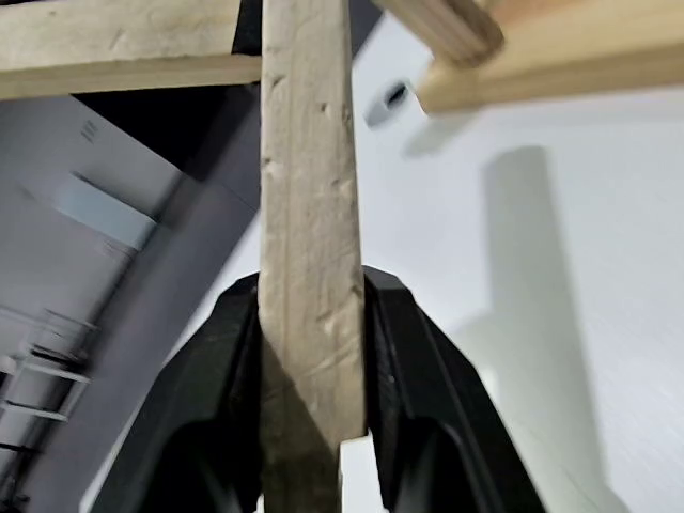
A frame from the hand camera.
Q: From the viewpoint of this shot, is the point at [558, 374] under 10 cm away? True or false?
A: false
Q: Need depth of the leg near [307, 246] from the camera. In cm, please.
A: 7.0 cm from the camera.
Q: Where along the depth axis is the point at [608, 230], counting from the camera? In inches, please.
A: Roughly 6.7 in.
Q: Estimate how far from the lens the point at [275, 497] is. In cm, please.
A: Looks like 6.3 cm.
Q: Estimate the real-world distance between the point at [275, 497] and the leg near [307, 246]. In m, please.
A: 0.050 m
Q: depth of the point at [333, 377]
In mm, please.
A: 65 mm, roughly.
